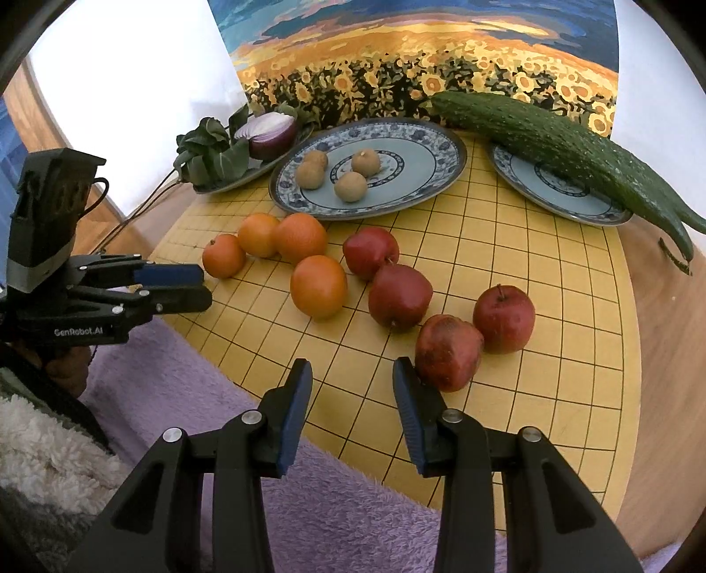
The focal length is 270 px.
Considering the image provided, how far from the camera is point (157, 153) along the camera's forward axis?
36.9 centimetres

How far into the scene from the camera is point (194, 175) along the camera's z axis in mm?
248

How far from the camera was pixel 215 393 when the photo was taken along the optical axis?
0.138m

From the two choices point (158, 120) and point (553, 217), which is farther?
point (158, 120)

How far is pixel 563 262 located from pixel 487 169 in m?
0.109

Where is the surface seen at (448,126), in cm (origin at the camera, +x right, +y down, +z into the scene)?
(11.0, -19.8, 25.9)

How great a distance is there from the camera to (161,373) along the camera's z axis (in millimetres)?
154

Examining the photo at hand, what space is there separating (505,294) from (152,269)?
0.232 m

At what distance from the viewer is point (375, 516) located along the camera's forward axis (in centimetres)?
8.5

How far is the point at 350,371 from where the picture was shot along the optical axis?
134mm

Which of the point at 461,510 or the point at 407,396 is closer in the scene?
the point at 461,510

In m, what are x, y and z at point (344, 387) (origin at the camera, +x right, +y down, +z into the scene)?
(-0.005, 0.046, 0.130)

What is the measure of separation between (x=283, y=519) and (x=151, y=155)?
59.1 cm

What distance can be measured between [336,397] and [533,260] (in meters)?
0.141

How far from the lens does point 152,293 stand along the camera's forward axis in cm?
13.3

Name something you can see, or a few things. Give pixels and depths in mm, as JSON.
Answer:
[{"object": "bruised apple", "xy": [448, 353], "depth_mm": 98}, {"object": "cucumber", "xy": [552, 141], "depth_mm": 139}]

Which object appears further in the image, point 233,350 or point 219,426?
point 233,350

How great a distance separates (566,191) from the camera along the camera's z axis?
0.522 ft
